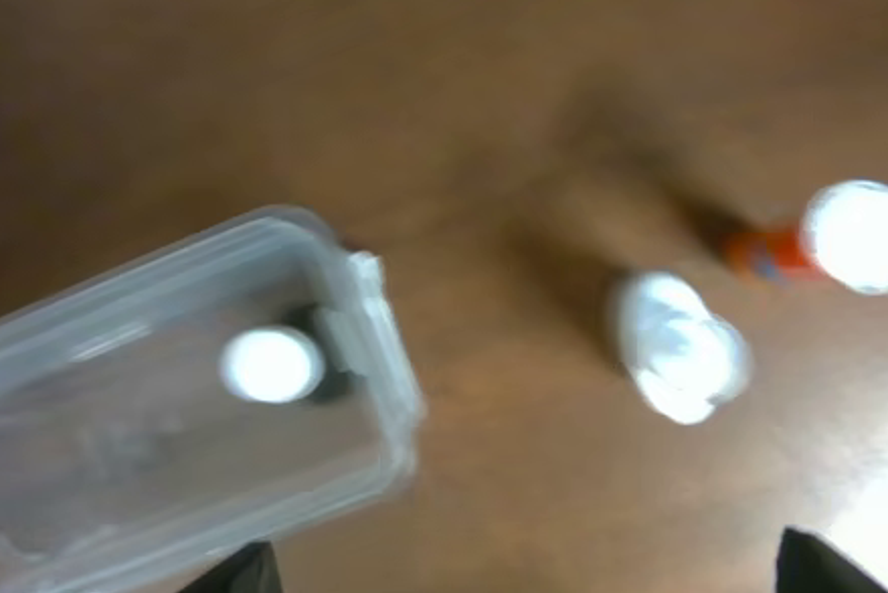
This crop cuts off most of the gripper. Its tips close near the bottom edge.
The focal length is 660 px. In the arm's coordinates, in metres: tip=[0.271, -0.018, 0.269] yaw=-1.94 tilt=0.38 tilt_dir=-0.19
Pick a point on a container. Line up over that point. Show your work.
Container: at (73, 468)
Going straight down, the gripper lands at: (539, 368)
Gap right in the picture ≈ -0.287 m
Gap up in the picture ≈ -0.066 m
Picture right, in the arm's axes = (cos(yaw), sin(yaw)) = (cos(-1.94), sin(-1.94)) = (-0.361, -0.933)
Picture up, in the arm's axes = (-sin(yaw), cos(yaw)) = (0.933, -0.361)
Move = gap right × picture right + gap up × picture up = -0.287 × (-0.361, -0.933) + (-0.066) × (0.933, -0.361) = (0.042, 0.292) m
Goal = tip + move = (0.271, -0.018) + (0.042, 0.292) = (0.313, 0.274) m
Length of the move = √(0.042² + 0.292²) = 0.295 m
Lined up before moving (within 0.02 m)? 0.295 ≥ 0.02, so no
